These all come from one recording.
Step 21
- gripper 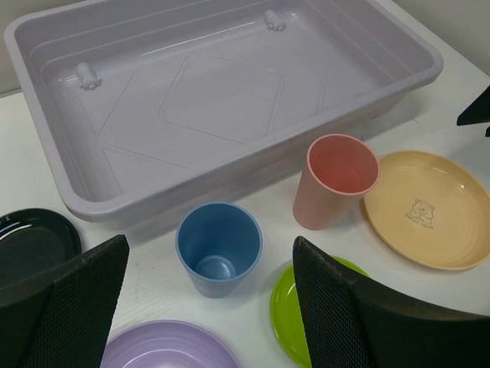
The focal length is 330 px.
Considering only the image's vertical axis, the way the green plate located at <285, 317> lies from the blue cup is down.
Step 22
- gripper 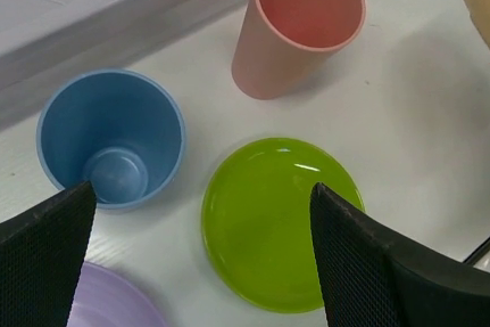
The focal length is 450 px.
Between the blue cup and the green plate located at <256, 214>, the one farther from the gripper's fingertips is the green plate.
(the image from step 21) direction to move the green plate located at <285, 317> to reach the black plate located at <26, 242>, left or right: left
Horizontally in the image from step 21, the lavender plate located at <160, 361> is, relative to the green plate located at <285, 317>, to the left.
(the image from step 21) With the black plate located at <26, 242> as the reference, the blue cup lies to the right in the picture.
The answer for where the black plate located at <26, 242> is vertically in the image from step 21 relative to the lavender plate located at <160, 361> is up.
